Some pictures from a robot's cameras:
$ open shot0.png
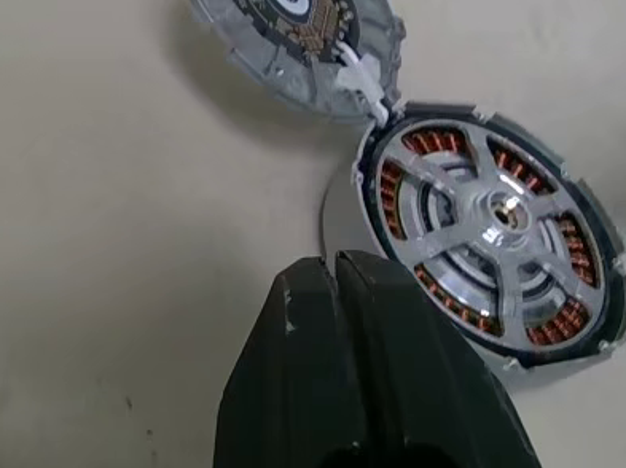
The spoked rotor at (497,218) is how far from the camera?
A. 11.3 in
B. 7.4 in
B
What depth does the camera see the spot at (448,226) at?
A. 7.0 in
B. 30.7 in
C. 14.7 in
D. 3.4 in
A
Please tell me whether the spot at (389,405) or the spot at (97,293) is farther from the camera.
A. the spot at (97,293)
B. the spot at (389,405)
A
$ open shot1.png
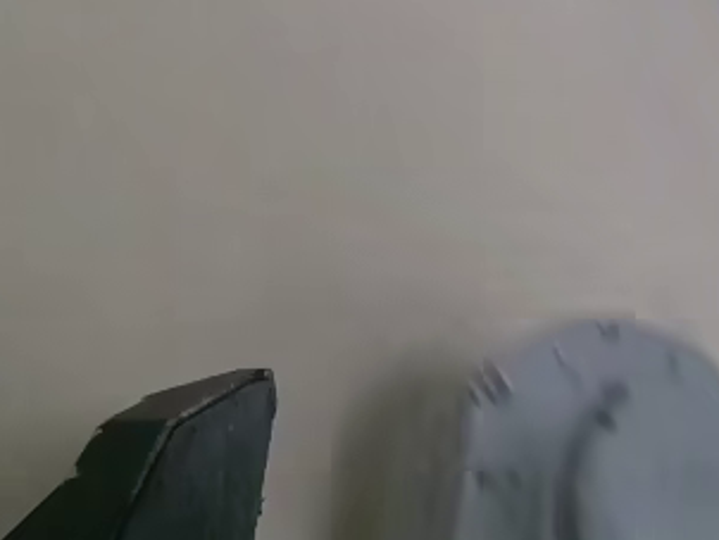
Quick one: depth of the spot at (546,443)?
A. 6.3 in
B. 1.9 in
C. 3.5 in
A
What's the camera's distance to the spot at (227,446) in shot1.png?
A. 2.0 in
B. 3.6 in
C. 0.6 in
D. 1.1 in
B
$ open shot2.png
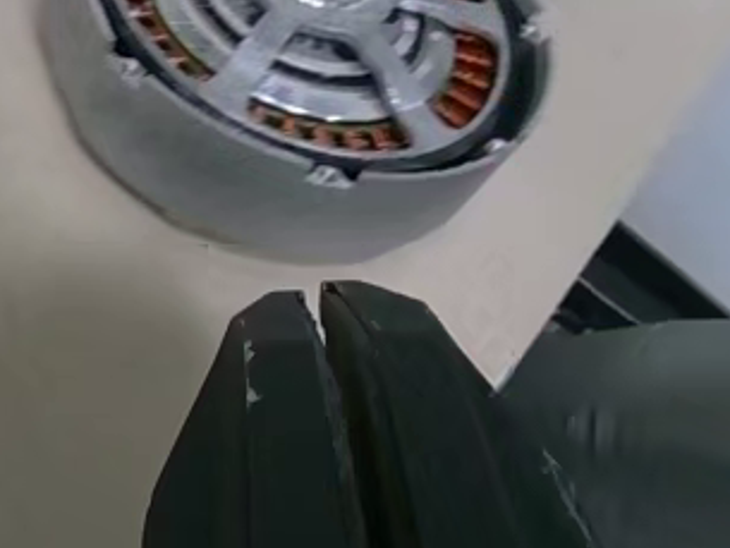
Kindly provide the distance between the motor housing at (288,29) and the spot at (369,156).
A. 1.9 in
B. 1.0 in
B
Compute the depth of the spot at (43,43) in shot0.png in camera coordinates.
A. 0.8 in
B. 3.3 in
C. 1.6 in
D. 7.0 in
D
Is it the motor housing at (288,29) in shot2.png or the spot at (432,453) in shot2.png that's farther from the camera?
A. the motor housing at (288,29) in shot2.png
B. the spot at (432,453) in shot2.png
A
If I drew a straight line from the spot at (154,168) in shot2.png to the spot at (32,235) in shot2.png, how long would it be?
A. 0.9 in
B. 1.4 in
A
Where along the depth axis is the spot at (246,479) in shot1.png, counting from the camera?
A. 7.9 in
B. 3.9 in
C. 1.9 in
B
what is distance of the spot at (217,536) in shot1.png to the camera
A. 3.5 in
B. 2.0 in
A
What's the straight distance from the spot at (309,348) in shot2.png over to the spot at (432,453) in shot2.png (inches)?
0.7 in
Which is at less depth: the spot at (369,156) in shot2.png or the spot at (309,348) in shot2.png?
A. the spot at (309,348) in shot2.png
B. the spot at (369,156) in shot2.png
A
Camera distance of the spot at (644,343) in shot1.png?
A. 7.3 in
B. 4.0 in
A
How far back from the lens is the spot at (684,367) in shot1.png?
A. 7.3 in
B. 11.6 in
A
